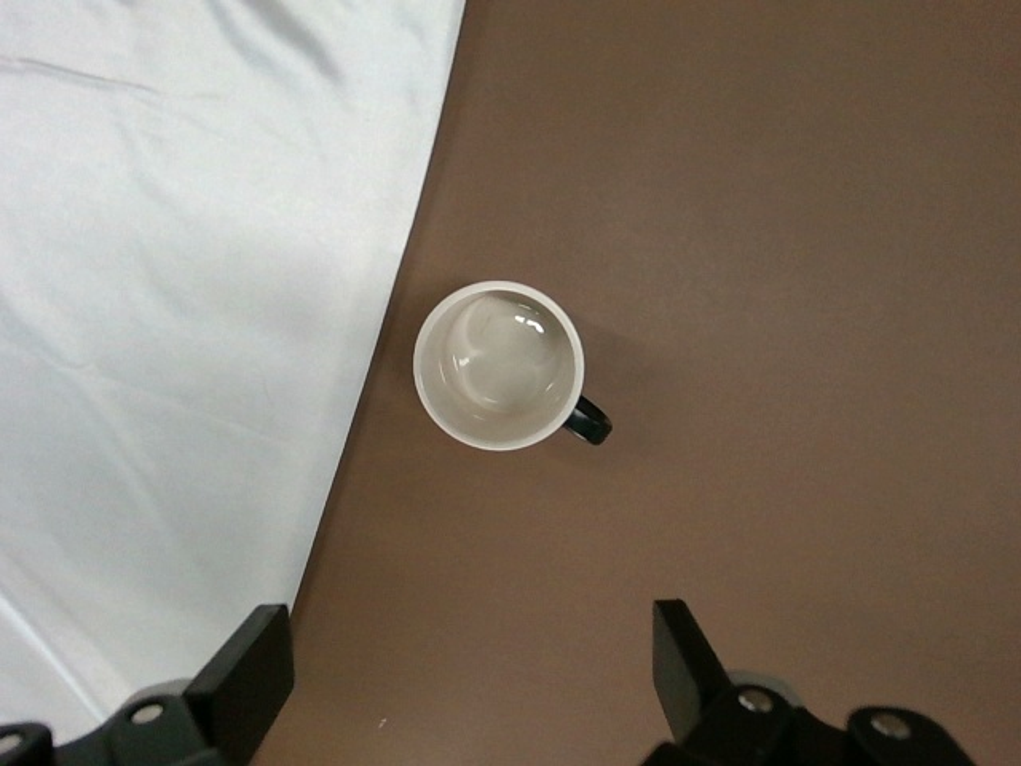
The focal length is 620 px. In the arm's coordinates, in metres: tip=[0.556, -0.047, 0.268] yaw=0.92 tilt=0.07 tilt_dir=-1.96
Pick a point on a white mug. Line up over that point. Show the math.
White mug: pixel (495, 366)
Going straight down, the gripper lands at: (513, 448)
Gap right in the image ≈ -0.018 m
Gap up in the image ≈ 0.038 m
Image right, in the arm's axes = (cos(yaw), sin(yaw)) = (cos(0.92), sin(0.92)) = (0.606, 0.796)
Image up, in the arm's axes = (-sin(yaw), cos(yaw)) = (-0.796, 0.606)
Move = gap right * image right + gap up * image up = -0.018 * (0.606, 0.796) + 0.038 * (-0.796, 0.606) = (-0.041, 0.009) m
Target = tip + move = (0.556, -0.047) + (-0.041, 0.009) = (0.515, -0.038) m
Length of the move = sqrt((-0.041)^2 + 0.009^2) = 0.042 m
Already lined up (within 0.02 m)? 0.042 >= 0.02, so no
